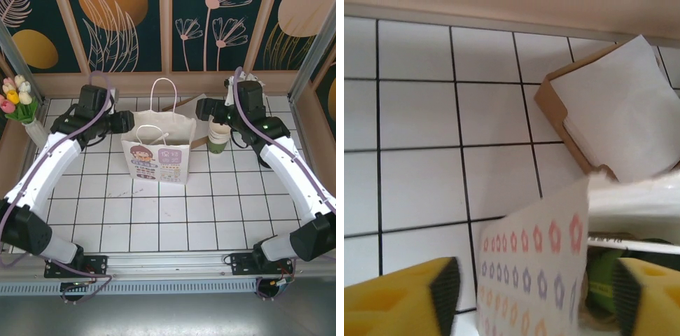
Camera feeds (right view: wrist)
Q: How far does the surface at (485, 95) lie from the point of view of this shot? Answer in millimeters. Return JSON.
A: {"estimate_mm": 408}
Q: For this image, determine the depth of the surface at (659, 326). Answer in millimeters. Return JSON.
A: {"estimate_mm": 60}
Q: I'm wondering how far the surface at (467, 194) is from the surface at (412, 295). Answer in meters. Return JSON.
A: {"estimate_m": 0.291}
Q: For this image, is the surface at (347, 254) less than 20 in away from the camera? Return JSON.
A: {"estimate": true}
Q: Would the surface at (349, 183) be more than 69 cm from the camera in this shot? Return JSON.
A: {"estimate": false}
